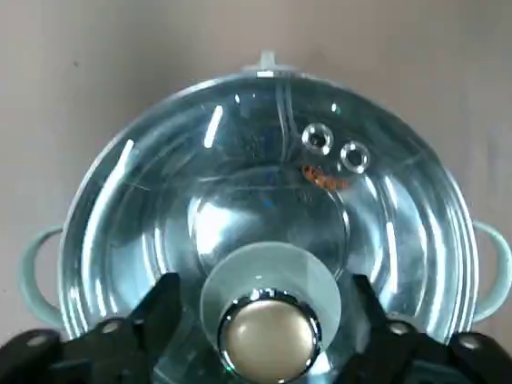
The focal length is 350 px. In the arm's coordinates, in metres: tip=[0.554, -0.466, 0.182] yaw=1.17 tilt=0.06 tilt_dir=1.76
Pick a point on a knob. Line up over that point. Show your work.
Knob: at (270, 339)
Going straight down, the gripper lands at: (267, 285)
Error right in the image ≈ 0.001 m
Error up in the image ≈ -0.019 m
Image right, in the arm's axes = (cos(yaw), sin(yaw)) = (cos(1.17), sin(1.17)) = (0.390, 0.921)
Image up, in the arm's axes = (-sin(yaw), cos(yaw)) = (-0.921, 0.390)
Move = error right × image right + error up × image up = 0.001 × (0.390, 0.921) + (-0.019) × (-0.921, 0.390) = (0.018, -0.006) m
Goal = tip + move = (0.554, -0.466) + (0.018, -0.006) = (0.572, -0.472) m
Distance to move = √(0.018² + (-0.006)²) = 0.019 m
Lined up to begin with (within 0.02 m)? 0.019 < 0.02, so yes
